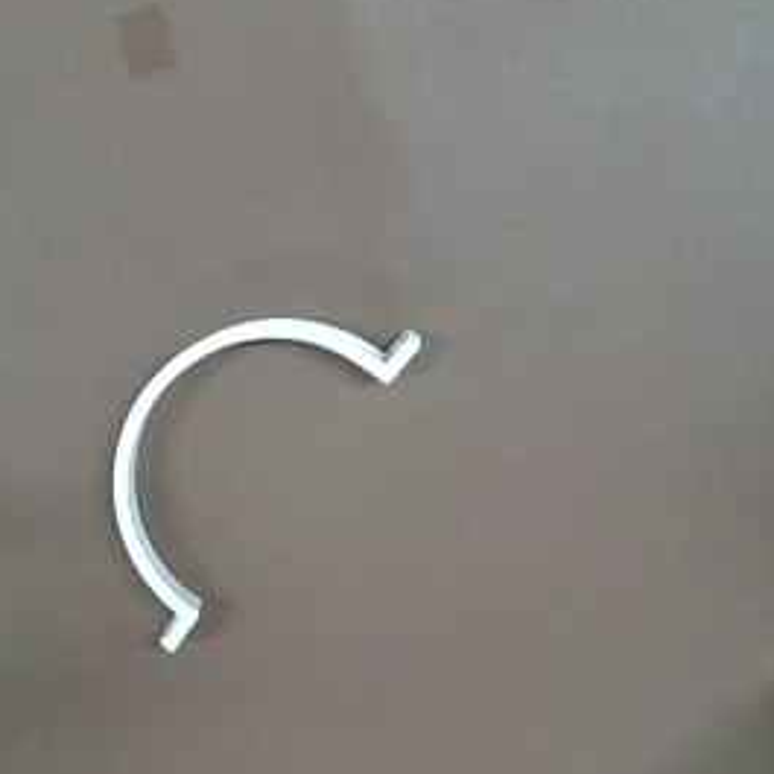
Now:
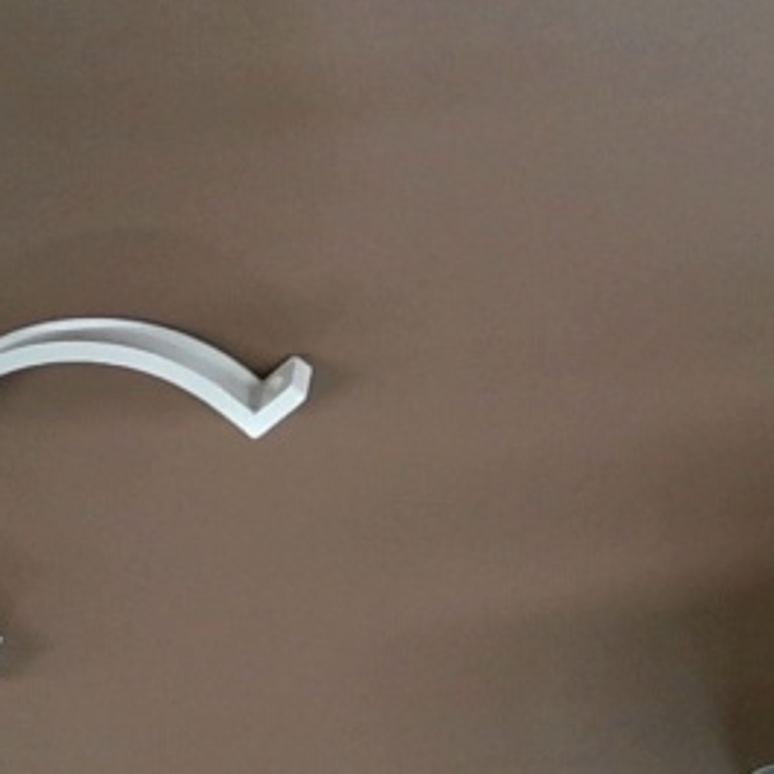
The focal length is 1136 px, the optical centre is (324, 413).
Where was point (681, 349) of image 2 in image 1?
[684, 291]
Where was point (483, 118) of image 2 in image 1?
[514, 143]
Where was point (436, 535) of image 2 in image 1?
[531, 465]
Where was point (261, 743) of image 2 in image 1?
[417, 674]
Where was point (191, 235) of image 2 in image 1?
[326, 250]
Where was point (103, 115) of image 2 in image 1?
[260, 174]
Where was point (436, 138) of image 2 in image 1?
[485, 161]
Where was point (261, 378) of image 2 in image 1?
[385, 351]
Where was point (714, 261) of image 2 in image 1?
[692, 223]
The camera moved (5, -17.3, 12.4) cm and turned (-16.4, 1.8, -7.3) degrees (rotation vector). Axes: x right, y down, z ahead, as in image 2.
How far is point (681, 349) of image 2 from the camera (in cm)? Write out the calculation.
Match in image 1: (684, 291)
Lens distortion: small
With the camera's turn undone = (684, 291) rotated by (16.4, -1.8, 7.3) degrees = (703, -5)
Disparity in y = -5 − 349 = -354 px
Pixels from centre = -5 − 413 = -418 px
Depth = (focal length × move down − pixels from centre × move ahead) / disparity = (1136 × (-17.3) − (-418) × 12.4) / (-354) = (-19652.8 − (-5183.2)) / (-354) = -14469.6 / (-354) = 40.9 cm
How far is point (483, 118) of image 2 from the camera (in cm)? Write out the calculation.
Match in image 1: (514, 143)
Lens distortion: small
With the camera's turn undone = (514, 143) rotated by (16.4, -1.8, 7.3) degrees = (556, -204)
Disparity in y = -204 − 118 = -322 px
Pixels from centre = -204 − 413 = -617 px
Depth = (focal length × move down − pixels from centre × move ahead) / disparity = (1136 × (-17.3) − (-617) × 12.4) / (-322) = (-19652.8 − (-7650.8)) / (-322) = -12002 / (-322) = 37.3 cm
